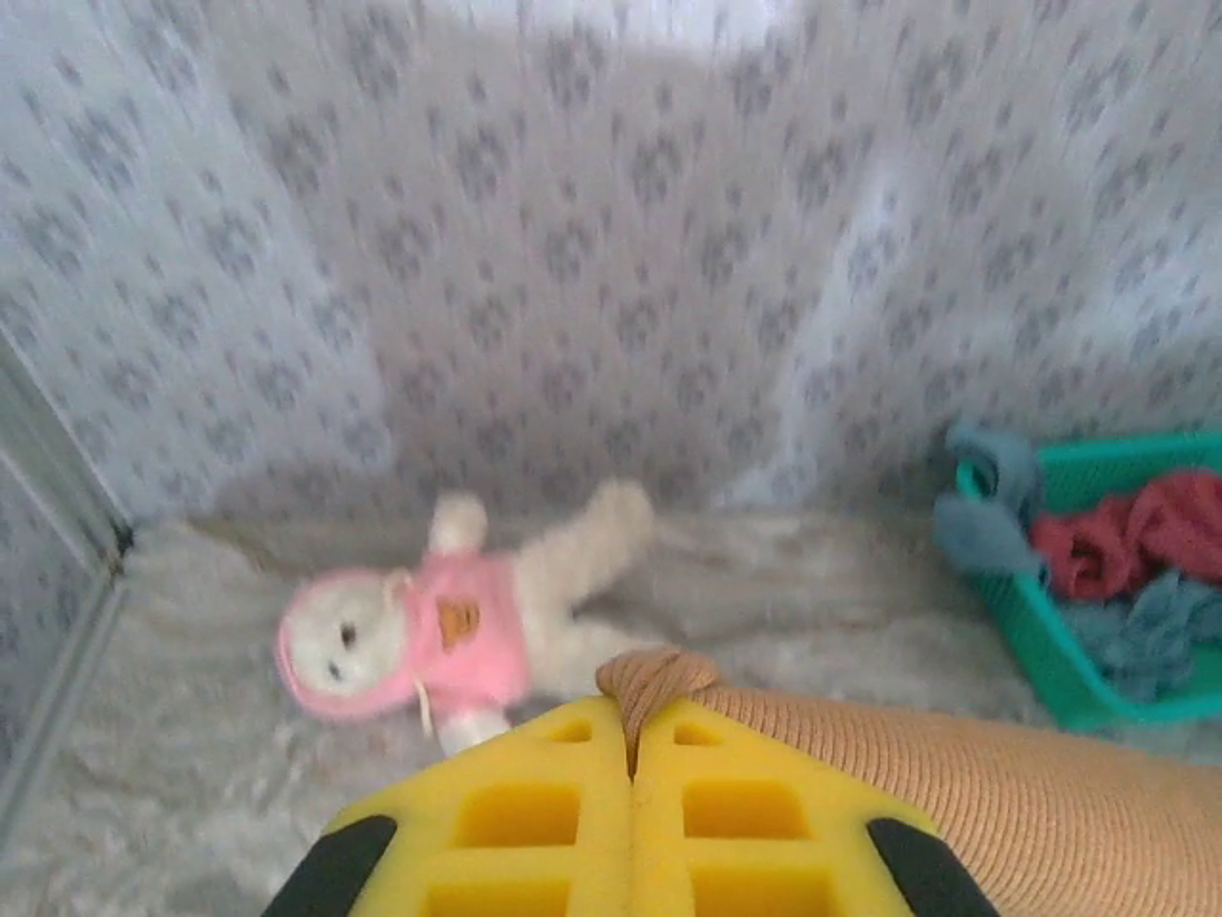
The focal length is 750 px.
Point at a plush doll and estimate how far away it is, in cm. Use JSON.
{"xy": [461, 635], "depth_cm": 56.2}
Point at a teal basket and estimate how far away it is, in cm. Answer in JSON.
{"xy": [1083, 472], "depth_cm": 72.2}
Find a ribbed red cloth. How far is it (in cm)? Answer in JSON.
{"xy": [1110, 549], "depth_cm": 66.3}
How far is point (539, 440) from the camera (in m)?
0.685
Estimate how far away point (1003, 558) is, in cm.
62.5
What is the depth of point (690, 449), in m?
0.711
